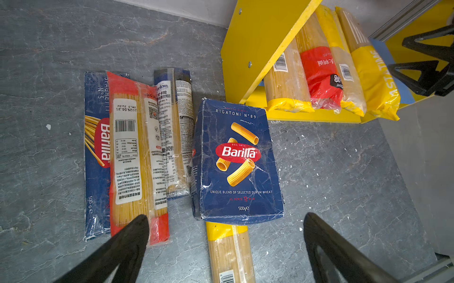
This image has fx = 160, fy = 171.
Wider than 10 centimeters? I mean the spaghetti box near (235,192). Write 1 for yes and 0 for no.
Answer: 1
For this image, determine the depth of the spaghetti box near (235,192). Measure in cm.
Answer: 26 centimeters
